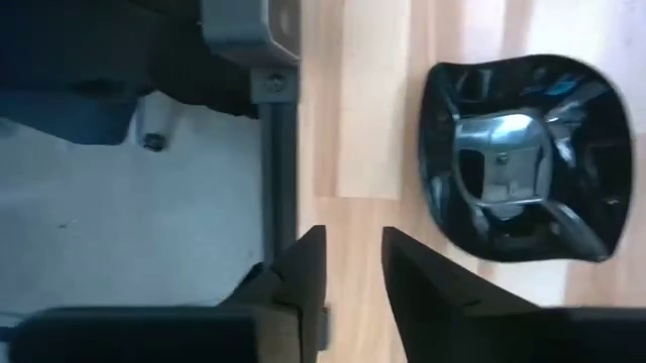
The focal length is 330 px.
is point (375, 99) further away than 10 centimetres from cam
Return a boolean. true
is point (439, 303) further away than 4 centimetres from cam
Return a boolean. true
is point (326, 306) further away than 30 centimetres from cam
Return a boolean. false
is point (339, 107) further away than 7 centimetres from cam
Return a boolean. true
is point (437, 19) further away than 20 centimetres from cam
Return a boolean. false
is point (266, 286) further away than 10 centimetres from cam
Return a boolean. false
